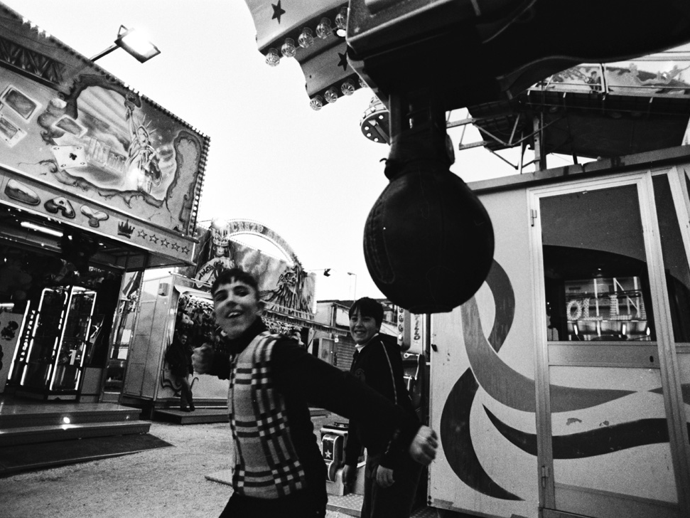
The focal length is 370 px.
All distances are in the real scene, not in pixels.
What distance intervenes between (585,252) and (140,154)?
811cm

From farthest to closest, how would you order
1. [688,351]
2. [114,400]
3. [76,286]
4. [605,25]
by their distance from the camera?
[114,400]
[76,286]
[688,351]
[605,25]

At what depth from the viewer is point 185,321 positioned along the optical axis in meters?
12.2

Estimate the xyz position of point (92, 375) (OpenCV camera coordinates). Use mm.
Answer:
(-6206, 2862, 9158)

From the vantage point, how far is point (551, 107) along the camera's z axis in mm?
6677

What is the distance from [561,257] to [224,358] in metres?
4.06

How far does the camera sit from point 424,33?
1.41 m

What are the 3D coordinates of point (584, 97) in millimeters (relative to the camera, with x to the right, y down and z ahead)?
(4168, -2811, 6453)

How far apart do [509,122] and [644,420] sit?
554 cm

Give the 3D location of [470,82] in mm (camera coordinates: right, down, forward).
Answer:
(549, -767, 1619)

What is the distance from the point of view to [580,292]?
4.66m

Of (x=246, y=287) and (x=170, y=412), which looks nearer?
(x=246, y=287)

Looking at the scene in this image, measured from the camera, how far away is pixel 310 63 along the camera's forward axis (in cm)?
428

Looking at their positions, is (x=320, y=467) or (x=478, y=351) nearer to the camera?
(x=320, y=467)

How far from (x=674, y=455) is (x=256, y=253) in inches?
551

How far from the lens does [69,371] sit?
8.89 metres

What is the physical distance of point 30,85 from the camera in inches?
238

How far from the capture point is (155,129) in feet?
26.0

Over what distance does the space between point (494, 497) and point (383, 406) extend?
10.6ft

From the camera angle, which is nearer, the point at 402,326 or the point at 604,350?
the point at 604,350

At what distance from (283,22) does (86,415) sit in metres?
7.73

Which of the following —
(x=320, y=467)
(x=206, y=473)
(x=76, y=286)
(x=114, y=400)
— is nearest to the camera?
(x=320, y=467)

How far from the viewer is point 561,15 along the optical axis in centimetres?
143
